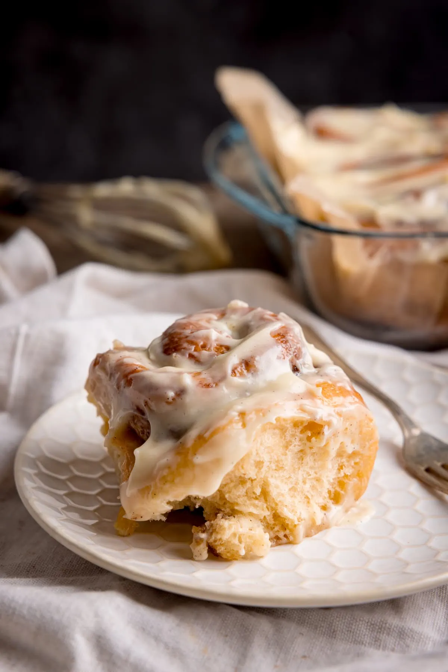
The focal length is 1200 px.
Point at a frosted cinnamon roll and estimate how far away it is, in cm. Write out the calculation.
Pixel: (233, 429)
Edge pixels: (88, 379), (368, 477)
Size in the image = sqrt((368 - 88)**2 + (477 - 379)**2) = 297 px
True size ~ 9.3 cm
Distance from the camera = focal length * true size / size in the image = 1200 * 9.3 / 297 = 37.6 cm
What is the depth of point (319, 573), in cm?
35.3
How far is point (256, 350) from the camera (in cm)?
38.2
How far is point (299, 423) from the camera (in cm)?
37.1
